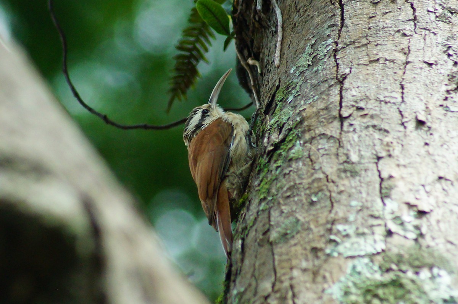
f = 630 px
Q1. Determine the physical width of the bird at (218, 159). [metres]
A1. 0.053 metres.

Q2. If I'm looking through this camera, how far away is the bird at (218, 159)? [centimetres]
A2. 53.8 centimetres.

